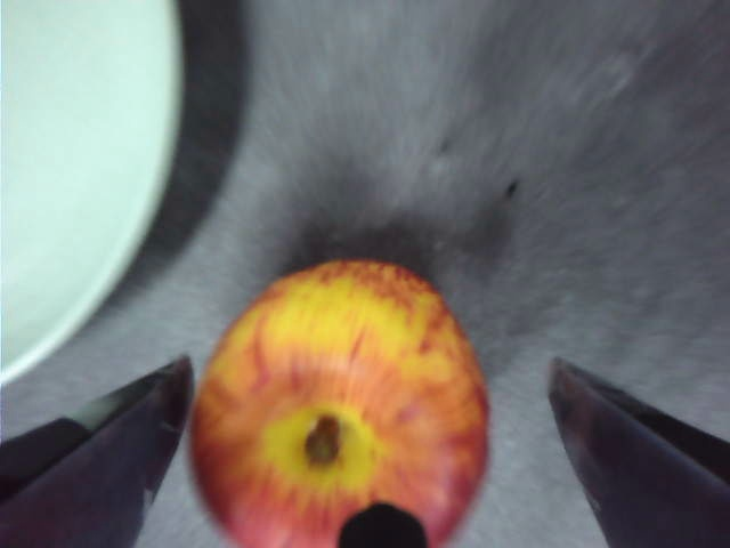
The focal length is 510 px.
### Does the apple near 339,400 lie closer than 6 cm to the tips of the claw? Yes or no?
Yes

